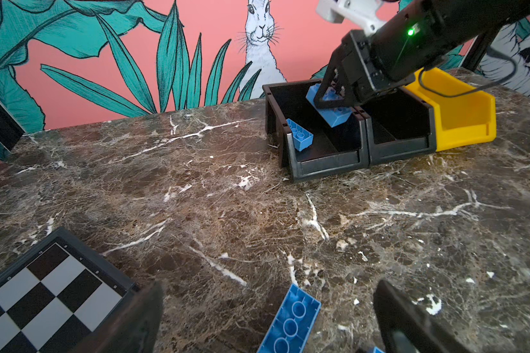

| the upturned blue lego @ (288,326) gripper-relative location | Right by 2.3 cm, down by 12.1 cm, forward by 5.4 cm. |
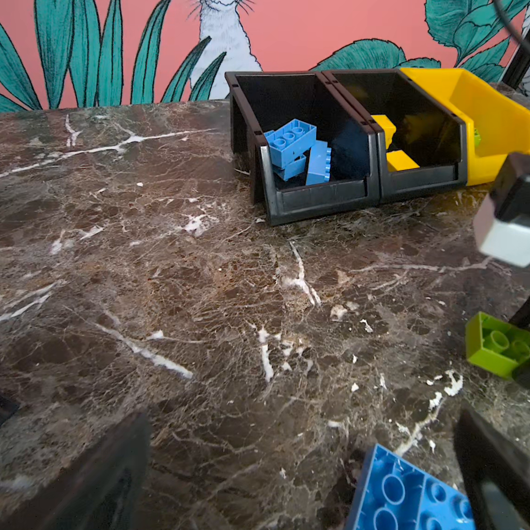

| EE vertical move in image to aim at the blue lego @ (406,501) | Down. |
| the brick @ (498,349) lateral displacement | Right by 14.4 cm. |
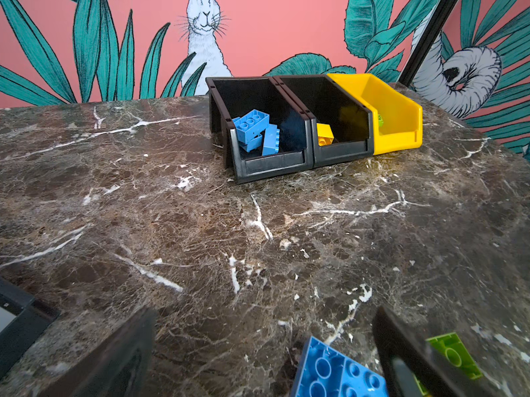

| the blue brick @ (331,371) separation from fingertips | 13.5 cm. |
